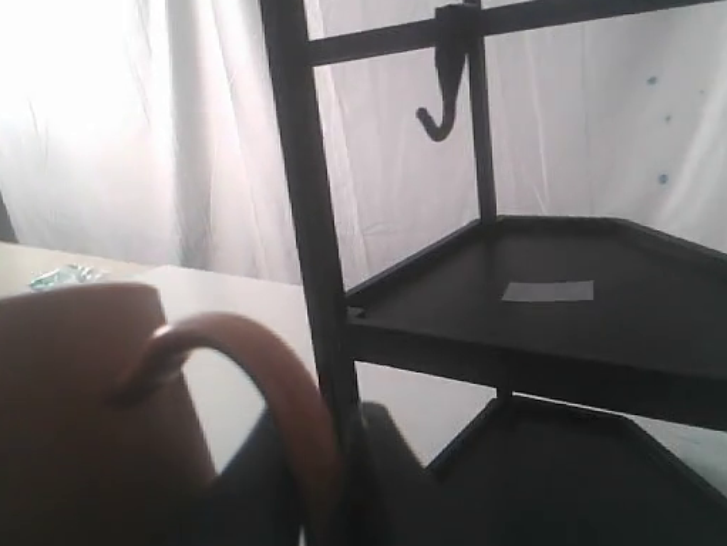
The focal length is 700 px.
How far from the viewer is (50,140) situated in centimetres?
179.4

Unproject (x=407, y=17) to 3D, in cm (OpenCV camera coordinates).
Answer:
(5.5, -32.1, 88.5)

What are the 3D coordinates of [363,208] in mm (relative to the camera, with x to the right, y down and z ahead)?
(0, -101, 1090)

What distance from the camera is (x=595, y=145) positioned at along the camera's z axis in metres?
0.79

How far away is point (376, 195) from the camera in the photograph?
1.06 metres

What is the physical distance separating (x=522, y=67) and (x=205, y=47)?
61.0cm

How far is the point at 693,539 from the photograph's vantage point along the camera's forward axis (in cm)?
45.0

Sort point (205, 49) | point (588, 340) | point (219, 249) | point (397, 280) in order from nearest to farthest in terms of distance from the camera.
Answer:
point (588, 340)
point (397, 280)
point (205, 49)
point (219, 249)

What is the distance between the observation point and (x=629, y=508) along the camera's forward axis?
489 millimetres

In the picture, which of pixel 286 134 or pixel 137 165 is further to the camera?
pixel 137 165

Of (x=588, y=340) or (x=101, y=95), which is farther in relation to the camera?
(x=101, y=95)

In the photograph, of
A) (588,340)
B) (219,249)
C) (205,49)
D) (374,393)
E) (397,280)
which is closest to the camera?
(588,340)

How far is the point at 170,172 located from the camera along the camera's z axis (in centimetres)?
143.8

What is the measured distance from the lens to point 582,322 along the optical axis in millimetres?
355

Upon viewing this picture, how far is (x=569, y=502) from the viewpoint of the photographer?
1.662 feet

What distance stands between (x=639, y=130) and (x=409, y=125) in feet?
1.04

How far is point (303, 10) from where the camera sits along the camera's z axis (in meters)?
0.34

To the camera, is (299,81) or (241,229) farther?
(241,229)

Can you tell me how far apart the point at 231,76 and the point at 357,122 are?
0.946 feet

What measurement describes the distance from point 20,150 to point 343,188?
1.30 meters

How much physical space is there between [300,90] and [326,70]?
2.365ft

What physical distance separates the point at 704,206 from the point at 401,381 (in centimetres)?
35.4

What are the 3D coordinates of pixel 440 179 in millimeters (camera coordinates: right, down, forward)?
(105, -128, 966)
